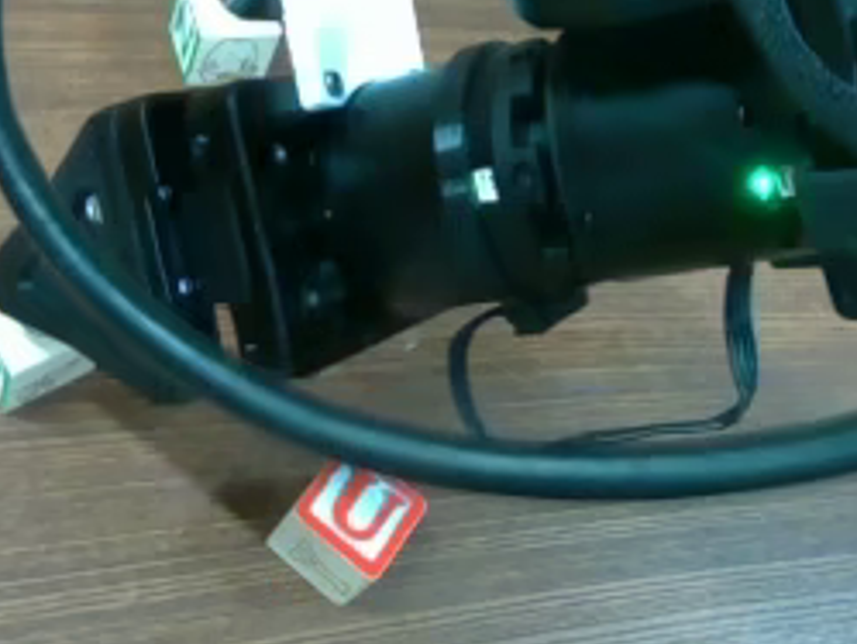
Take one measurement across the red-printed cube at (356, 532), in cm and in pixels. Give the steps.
Real size ≈ 3.0 cm
Edges: (304, 490), (390, 559)
Size in the image = √((390 - 304)² + (559 - 490)²) = 110 px
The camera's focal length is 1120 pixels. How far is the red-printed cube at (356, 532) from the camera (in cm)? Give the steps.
Depth = focal length × real size / size in the image = 1120 × 3.0 / 110 = 30.5 cm
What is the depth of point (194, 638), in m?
0.307
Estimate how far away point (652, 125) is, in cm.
20.9
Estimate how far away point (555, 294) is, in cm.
23.5
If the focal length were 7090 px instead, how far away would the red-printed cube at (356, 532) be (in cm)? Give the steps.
Depth = focal length × real size / size in the image = 7090 × 3.0 / 110 = 193.4 cm
